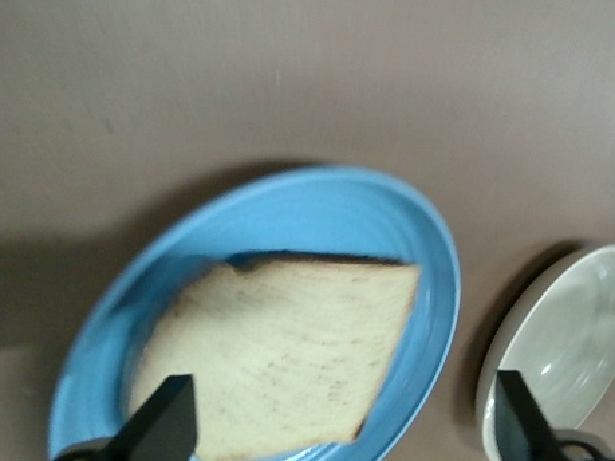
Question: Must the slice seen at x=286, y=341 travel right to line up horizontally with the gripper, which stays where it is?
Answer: Yes.

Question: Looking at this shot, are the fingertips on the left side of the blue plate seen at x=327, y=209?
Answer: No.

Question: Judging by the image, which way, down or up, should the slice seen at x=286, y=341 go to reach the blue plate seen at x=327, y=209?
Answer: Up.

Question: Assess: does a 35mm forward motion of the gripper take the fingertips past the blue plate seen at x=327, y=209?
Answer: No.

